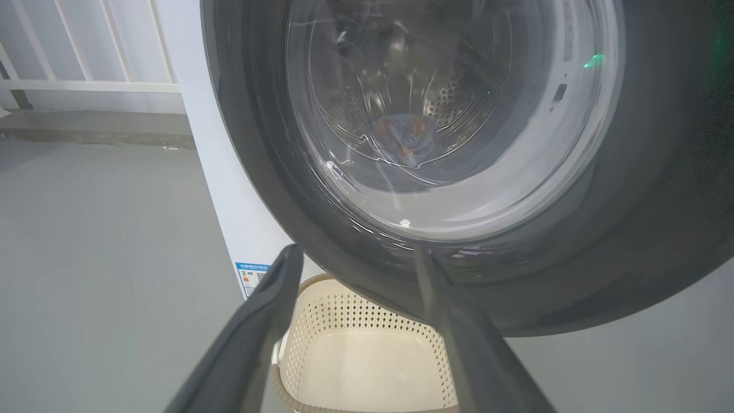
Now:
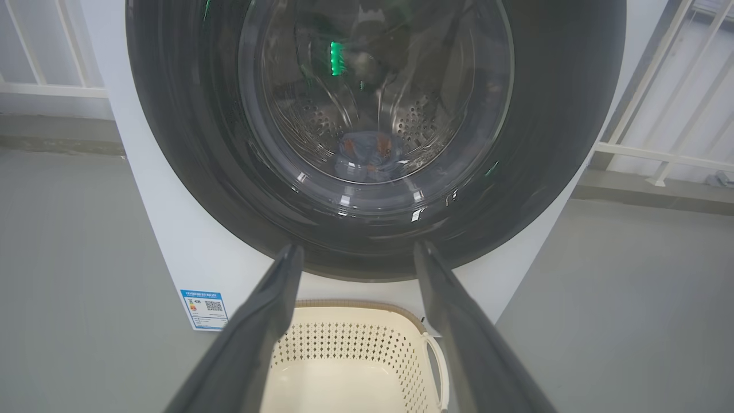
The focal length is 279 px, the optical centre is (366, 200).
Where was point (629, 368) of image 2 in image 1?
[665, 349]
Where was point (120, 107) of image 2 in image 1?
[188, 99]
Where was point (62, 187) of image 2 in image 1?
[120, 176]
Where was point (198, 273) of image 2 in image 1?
[251, 248]
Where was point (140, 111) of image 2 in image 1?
[204, 102]
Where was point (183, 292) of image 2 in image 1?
[238, 265]
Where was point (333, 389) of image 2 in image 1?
[372, 356]
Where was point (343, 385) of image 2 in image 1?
[380, 352]
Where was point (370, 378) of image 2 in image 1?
[406, 347]
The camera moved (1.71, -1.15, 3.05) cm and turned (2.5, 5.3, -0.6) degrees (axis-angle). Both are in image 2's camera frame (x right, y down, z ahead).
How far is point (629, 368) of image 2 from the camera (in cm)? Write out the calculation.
Same point in image 1: (665, 349)
Lens distortion: too large to triangulate
Depth: about 54.5 cm
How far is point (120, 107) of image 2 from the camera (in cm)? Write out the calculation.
Same point in image 1: (188, 99)
Lens distortion: too large to triangulate
Depth: about 29.1 cm
